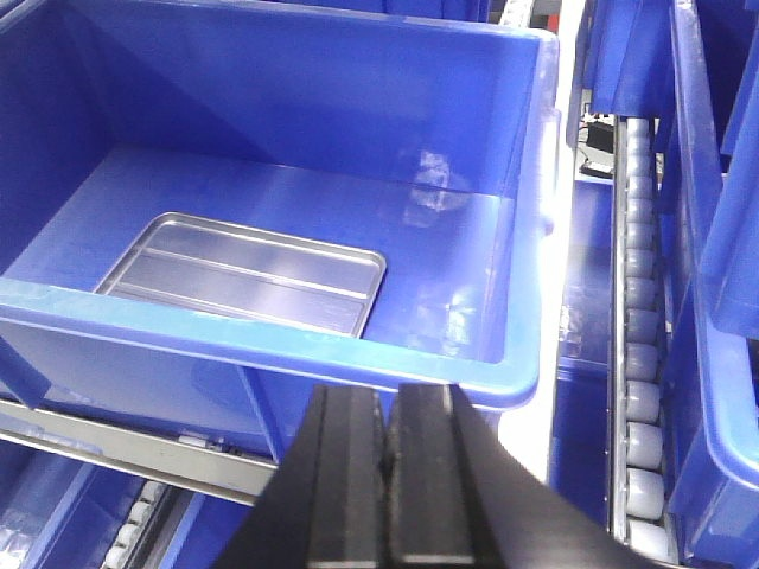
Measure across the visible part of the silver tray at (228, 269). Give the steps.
Physical size ≈ 23.5 cm
Endpoints: (127, 251), (375, 295)
Size in the image = sqrt((375 - 127)^2 + (295 - 251)^2) = 252 px
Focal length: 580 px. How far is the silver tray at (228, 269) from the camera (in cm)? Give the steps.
Depth = focal length * physical size / size in the image = 580 * 23.5 / 252 = 54.1 cm
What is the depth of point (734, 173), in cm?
25.9
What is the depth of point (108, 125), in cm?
62.8
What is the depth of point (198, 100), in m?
0.590
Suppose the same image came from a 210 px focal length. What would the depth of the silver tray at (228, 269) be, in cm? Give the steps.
Depth = focal length * physical size / size in the image = 210 * 23.5 / 252 = 19.6 cm
